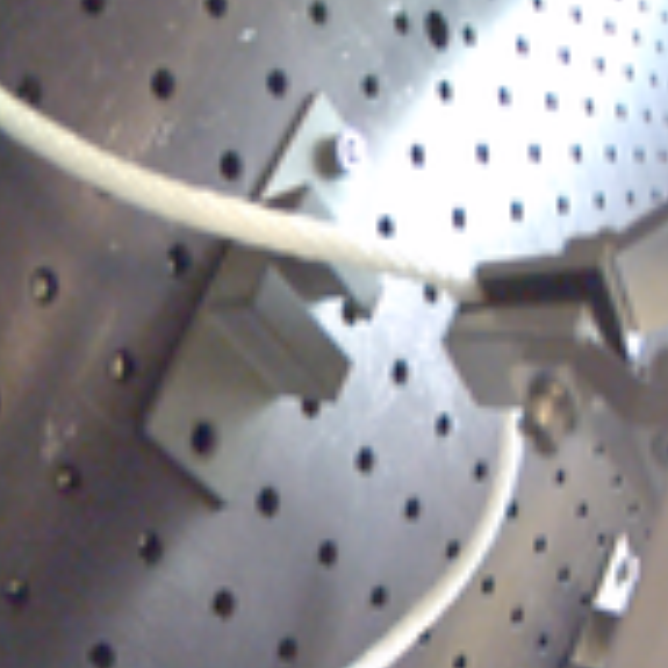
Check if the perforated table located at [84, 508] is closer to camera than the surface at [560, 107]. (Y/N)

Y

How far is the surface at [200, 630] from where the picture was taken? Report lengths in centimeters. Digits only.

15.3

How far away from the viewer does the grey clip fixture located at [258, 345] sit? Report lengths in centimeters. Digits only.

14.6

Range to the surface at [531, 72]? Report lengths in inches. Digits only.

9.3

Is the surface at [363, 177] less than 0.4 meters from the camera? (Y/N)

Y

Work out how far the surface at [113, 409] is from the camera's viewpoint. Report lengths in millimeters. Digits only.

140

